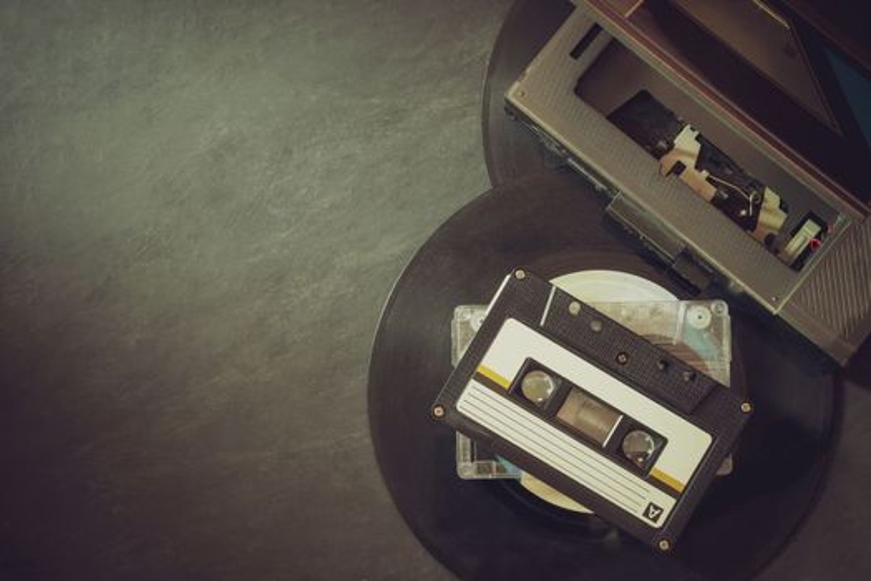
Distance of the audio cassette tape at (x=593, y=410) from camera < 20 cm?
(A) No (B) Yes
(A) No
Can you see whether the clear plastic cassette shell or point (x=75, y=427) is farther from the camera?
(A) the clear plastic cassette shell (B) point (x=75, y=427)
(B) point (x=75, y=427)
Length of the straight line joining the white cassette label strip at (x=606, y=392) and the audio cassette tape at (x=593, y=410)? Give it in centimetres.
0.9 cm.
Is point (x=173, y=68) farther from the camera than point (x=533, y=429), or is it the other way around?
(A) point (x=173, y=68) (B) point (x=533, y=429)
(A) point (x=173, y=68)
